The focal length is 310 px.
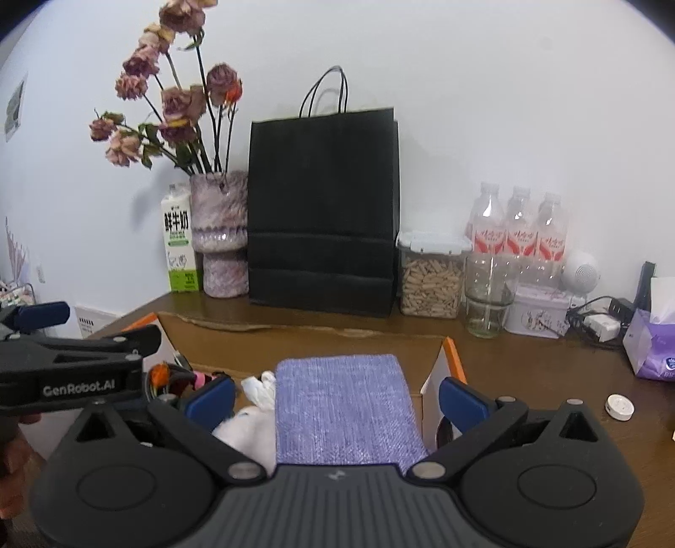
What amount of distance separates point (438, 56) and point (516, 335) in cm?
51.5

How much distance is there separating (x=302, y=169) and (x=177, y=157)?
0.258 metres

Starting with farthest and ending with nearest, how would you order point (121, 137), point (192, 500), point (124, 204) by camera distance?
point (124, 204) > point (121, 137) > point (192, 500)

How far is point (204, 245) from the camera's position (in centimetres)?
53.6

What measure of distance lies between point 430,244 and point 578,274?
0.958 ft

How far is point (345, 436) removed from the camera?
0.178 m

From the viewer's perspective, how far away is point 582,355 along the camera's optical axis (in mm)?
361

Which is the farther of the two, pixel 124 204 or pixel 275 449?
pixel 124 204

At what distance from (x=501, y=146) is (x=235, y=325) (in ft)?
1.722

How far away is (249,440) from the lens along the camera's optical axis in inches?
7.51

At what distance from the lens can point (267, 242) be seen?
52.4 centimetres

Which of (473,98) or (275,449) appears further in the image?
(473,98)

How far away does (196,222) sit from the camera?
53.1 centimetres

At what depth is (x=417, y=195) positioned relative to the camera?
0.536 metres

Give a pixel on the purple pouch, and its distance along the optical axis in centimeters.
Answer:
(344, 409), 20.1 centimeters

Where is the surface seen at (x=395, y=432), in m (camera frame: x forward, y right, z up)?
(0.185, 0.036, -0.081)

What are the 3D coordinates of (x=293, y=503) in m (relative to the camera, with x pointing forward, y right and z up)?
(0.046, -0.008, -0.034)

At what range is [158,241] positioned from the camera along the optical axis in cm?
73.1
